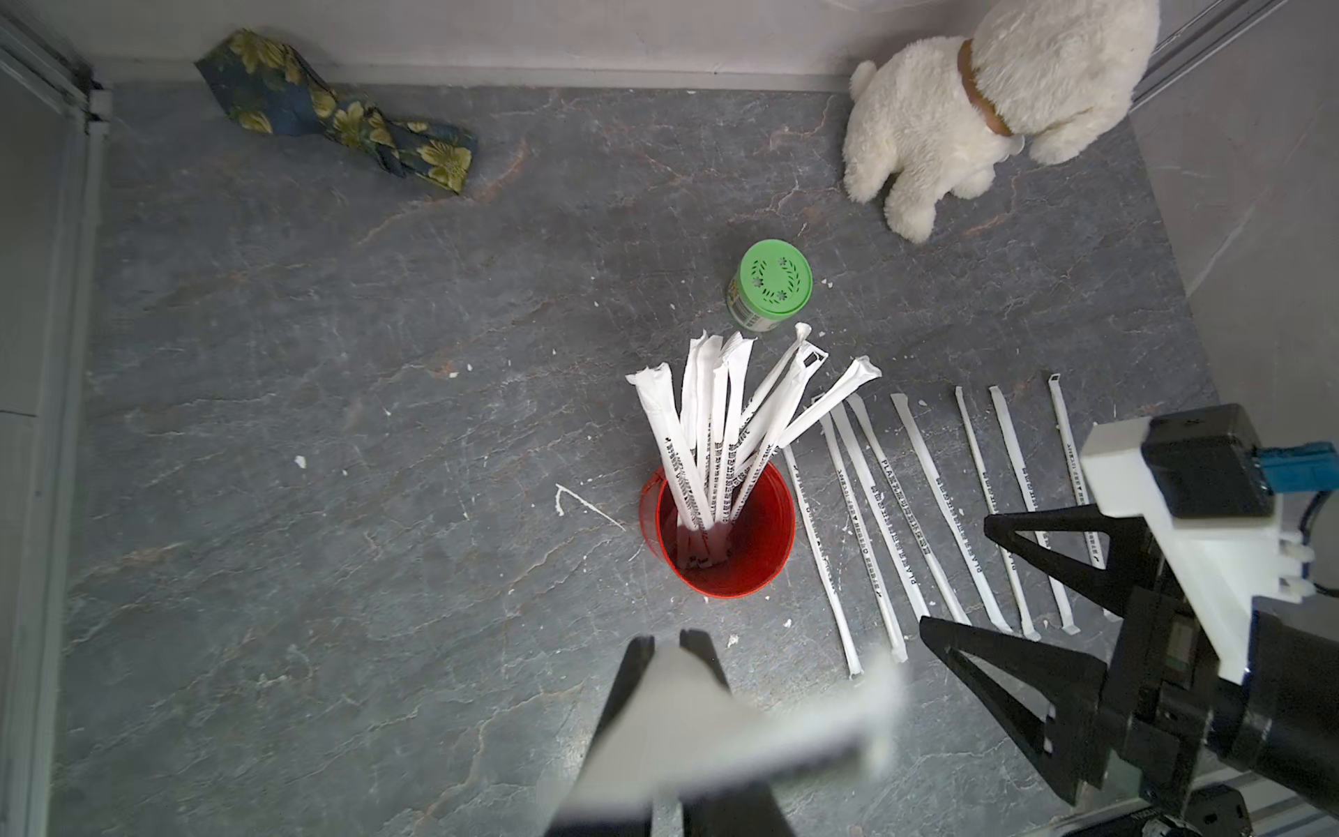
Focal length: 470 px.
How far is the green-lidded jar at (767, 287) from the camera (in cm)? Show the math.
Physical size: about 6.5 cm
Edge pixels: (745, 253), (788, 318)
Size in the image = sqrt((788 - 745)^2 + (318 - 253)^2) = 78 px
Depth = focal length * physical size / size in the image = 470 * 6.5 / 78 = 39.2 cm
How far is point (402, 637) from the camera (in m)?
0.36
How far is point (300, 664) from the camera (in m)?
0.35
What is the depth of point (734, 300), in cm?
43.8
